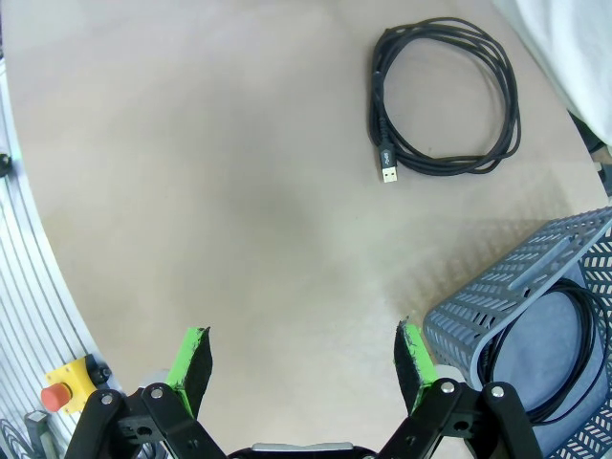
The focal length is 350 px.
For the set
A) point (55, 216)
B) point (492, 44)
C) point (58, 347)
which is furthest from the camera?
point (58, 347)

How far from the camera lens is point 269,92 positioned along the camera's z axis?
312 mm

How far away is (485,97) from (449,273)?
0.630ft

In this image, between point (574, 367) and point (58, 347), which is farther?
point (58, 347)

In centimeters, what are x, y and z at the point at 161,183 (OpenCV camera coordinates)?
(-13.9, -5.3, 31.0)

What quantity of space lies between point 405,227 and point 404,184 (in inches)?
1.58

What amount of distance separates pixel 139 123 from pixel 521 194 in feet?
1.316

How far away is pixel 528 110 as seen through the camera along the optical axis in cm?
31.3

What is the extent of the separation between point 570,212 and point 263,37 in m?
0.387

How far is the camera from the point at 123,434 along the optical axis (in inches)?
3.11

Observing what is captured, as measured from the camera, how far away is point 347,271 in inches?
12.15

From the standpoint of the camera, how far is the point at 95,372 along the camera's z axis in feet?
1.390

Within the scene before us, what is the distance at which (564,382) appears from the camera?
30.1 cm

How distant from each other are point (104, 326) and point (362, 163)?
305 millimetres

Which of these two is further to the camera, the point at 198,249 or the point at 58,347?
the point at 58,347

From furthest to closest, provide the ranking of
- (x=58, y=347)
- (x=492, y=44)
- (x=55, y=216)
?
(x=58, y=347)
(x=55, y=216)
(x=492, y=44)

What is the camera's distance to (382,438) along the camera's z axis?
0.304m

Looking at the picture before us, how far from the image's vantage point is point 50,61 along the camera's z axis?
31.2 centimetres

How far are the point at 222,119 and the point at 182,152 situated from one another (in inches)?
1.97

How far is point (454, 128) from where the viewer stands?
312 millimetres

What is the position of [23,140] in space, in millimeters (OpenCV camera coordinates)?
(-347, -120, 310)

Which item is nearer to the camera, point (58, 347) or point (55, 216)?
point (55, 216)

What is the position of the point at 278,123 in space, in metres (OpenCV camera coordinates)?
(-0.025, -0.107, 0.311)
